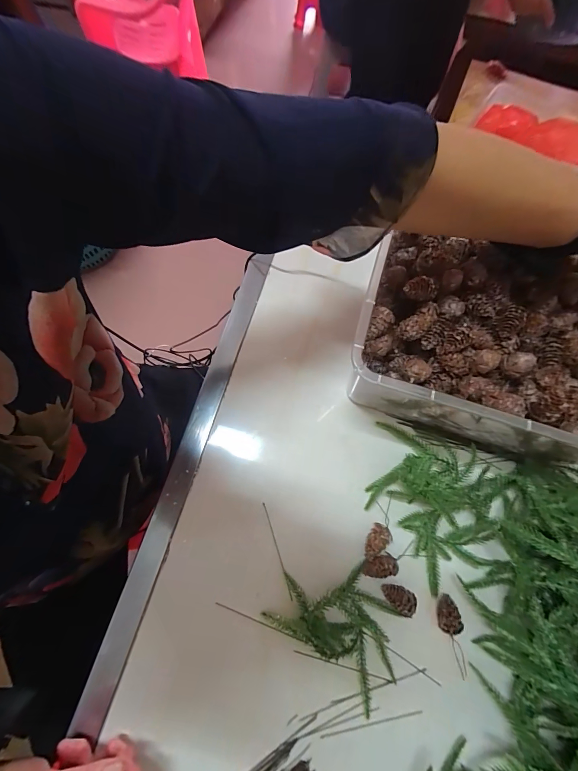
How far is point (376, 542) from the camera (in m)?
0.345
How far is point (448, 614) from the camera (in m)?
0.331
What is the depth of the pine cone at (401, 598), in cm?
34.1
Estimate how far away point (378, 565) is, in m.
0.338
